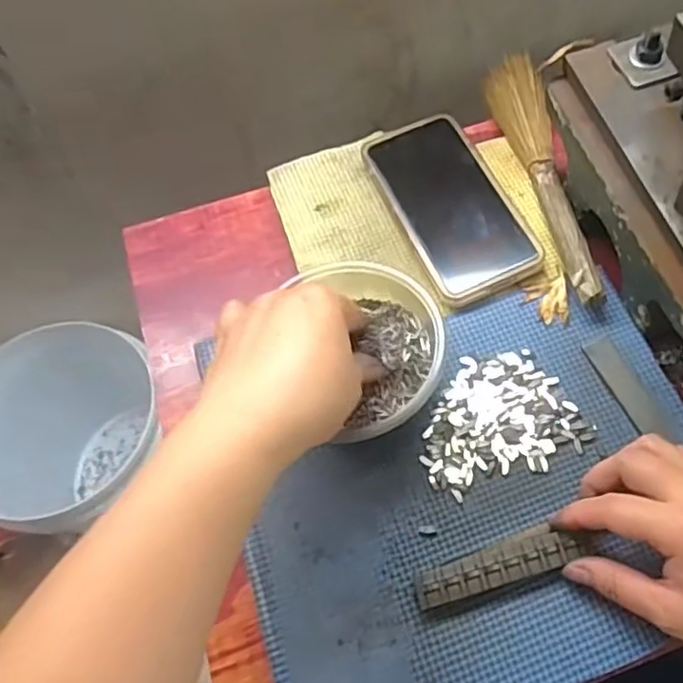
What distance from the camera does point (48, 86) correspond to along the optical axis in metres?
0.659

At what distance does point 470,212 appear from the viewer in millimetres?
459

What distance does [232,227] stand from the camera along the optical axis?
1.704 ft

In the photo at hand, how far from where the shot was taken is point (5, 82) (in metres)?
0.647

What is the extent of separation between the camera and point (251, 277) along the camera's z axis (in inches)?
19.33

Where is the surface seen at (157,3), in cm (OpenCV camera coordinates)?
(-14.3, -27.9, 60.3)

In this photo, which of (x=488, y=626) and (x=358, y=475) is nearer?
(x=488, y=626)

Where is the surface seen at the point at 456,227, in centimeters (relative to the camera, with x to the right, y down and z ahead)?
(8.4, -7.8, 45.4)

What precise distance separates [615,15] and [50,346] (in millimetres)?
860

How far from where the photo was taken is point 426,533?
370 millimetres

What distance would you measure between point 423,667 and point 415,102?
54.0 centimetres

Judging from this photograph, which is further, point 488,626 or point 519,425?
point 519,425

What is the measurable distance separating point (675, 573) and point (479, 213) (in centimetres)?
27.0

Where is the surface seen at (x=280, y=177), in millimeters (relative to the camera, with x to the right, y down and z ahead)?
(-39, -123, 525)

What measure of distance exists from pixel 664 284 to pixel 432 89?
0.400 m

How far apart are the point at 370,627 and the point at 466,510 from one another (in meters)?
0.082

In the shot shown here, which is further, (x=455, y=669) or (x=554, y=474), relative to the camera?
(x=554, y=474)

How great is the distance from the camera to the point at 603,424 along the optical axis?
37.8 centimetres

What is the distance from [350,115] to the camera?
2.263 ft

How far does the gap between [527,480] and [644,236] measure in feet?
0.523

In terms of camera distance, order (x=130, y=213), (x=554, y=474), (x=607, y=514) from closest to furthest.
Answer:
(x=607, y=514)
(x=554, y=474)
(x=130, y=213)

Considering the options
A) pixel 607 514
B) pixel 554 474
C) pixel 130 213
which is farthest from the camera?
pixel 130 213

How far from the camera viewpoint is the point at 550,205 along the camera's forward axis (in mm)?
446
